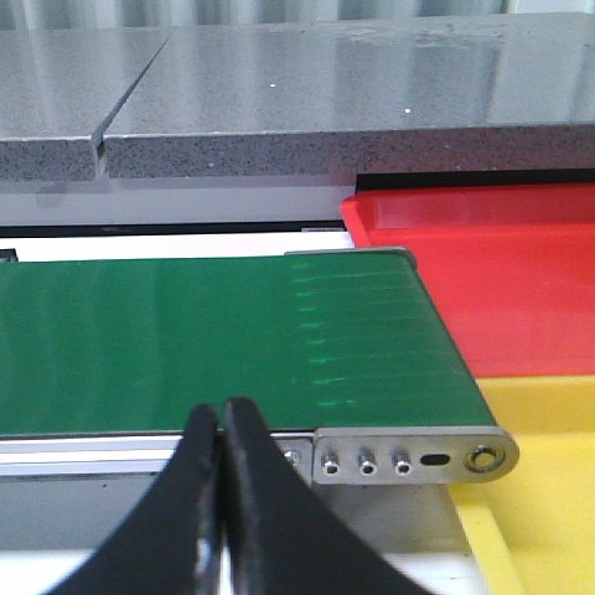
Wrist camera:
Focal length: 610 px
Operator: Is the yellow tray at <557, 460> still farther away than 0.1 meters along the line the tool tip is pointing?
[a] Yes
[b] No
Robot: [a] Yes
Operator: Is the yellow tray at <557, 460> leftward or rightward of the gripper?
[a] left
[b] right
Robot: [b] right
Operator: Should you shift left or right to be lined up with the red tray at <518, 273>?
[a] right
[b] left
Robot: [a] right
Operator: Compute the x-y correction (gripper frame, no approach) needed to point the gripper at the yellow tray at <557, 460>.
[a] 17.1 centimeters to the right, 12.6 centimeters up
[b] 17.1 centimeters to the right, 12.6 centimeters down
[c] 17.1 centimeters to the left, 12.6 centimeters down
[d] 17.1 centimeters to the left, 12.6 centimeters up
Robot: [b] 17.1 centimeters to the right, 12.6 centimeters down
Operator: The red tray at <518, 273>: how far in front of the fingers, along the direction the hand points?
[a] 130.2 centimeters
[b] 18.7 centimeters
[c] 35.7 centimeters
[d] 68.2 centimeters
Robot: [c] 35.7 centimeters
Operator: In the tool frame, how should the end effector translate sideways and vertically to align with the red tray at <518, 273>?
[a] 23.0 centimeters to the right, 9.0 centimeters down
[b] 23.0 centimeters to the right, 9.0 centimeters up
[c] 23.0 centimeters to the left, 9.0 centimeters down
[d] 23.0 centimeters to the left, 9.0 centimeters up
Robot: [a] 23.0 centimeters to the right, 9.0 centimeters down
